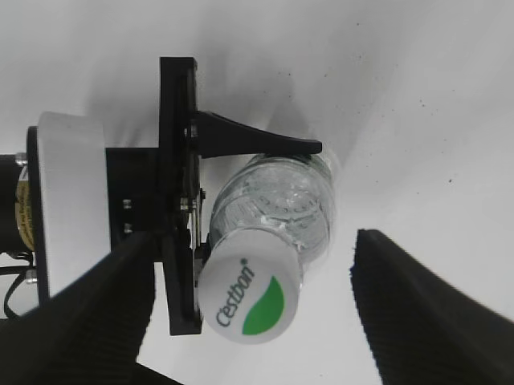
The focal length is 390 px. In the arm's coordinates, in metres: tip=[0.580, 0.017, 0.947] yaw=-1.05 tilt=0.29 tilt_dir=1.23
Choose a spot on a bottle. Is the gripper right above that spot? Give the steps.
Bottle: pixel (277, 200)
Spot straight below the gripper: (255, 260)
Offset right in the picture ≈ 0.000 m
Offset up in the picture ≈ 0.004 m
Picture right, in the arm's axes = (cos(yaw), sin(yaw)) = (cos(-1.05), sin(-1.05)) = (0.498, -0.867)
Picture up, in the arm's axes = (-sin(yaw), cos(yaw)) = (0.867, 0.498)
Move = offset right × picture right + offset up × picture up = 0.000 × (0.498, -0.867) + 0.004 × (0.867, 0.498) = (0.003, 0.002) m
Target = tip + move = (0.580, 0.017) + (0.003, 0.002) = (0.583, 0.019) m
Length of the move = √(0.003² + 0.002²) = 0.004 m
Lined up (within 0.02 m)? 0.004 < 0.02, so yes
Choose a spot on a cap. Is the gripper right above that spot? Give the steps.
Cap: pixel (250, 297)
Spot straight below the gripper: (255, 260)
Offset right in the picture ≈ -0.001 m
Offset up in the picture ≈ -0.009 m
Picture right, in the arm's axes = (cos(yaw), sin(yaw)) = (cos(-1.05), sin(-1.05)) = (0.498, -0.867)
Picture up, in the arm's axes = (-sin(yaw), cos(yaw)) = (0.867, 0.498)
Move = offset right × picture right + offset up × picture up = -0.001 × (0.498, -0.867) + (-0.009) × (0.867, 0.498) = (-0.008, -0.004) m
Target = tip + move = (0.580, 0.017) + (-0.008, -0.004) = (0.572, 0.013) m
Length of the move = √((-0.008)² + (-0.004)²) = 0.009 m
Lined up (within 0.02 m)? 0.009 < 0.02, so yes
